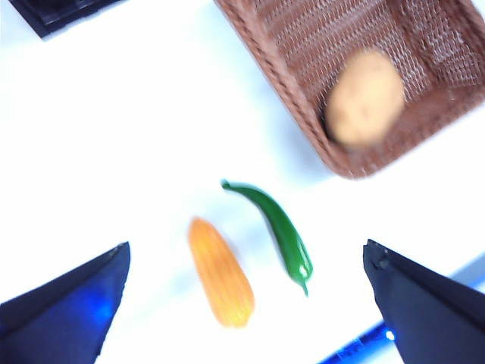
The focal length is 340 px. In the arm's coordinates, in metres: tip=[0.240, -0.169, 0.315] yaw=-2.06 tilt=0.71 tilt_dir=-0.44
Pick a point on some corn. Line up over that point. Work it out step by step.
Corn: pixel (228, 290)
Going straight down, the gripper lands at: (259, 289)
Gap right in the picture: about -0.032 m
Gap up in the picture: about -0.004 m
Picture right, in the arm's axes = (cos(yaw), sin(yaw)) = (cos(-2.06), sin(-2.06)) = (-0.470, -0.883)
Picture up, in the arm's axes = (-sin(yaw), cos(yaw)) = (0.883, -0.470)
Move = gap right * picture right + gap up * picture up = -0.032 * (-0.470, -0.883) + (-0.004) * (0.883, -0.470) = (0.012, 0.030) m
Target = tip + move = (0.240, -0.169) + (0.012, 0.030) = (0.252, -0.139) m
Length of the move = sqrt(0.012^2 + 0.030^2) = 0.032 m
Lined up before the move (within 0.02 m)? 0.032 >= 0.02, so no
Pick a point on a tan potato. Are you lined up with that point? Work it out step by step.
Tan potato: pixel (381, 98)
Going straight down, the gripper lands at: (259, 289)
Gap right in the picture: about 0.139 m
Gap up in the picture: about 0.197 m
Picture right, in the arm's axes = (cos(yaw), sin(yaw)) = (cos(-2.06), sin(-2.06)) = (-0.470, -0.883)
Picture up, in the arm's axes = (-sin(yaw), cos(yaw)) = (0.883, -0.470)
Move = gap right * picture right + gap up * picture up = 0.139 * (-0.470, -0.883) + 0.197 * (0.883, -0.470) = (0.109, -0.215) m
Target = tip + move = (0.240, -0.169) + (0.109, -0.215) = (0.349, -0.384) m
Length of the move = sqrt(0.109^2 + (-0.215)^2) = 0.241 m
Lined up (within 0.02 m)? 0.241 >= 0.02, so no
